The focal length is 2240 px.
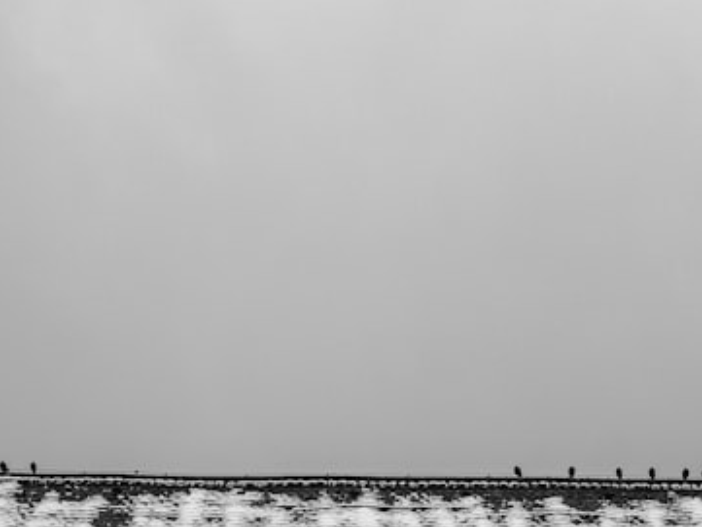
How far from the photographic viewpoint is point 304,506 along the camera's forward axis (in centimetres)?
3894

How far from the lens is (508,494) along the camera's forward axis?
4005cm

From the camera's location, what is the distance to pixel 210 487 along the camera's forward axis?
40.2 meters

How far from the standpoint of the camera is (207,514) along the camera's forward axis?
126 feet

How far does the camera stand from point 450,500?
39488mm

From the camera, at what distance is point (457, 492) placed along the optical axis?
40.0 meters

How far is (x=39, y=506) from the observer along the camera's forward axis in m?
38.7

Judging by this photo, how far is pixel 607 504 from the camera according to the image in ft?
129

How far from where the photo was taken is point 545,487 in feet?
132
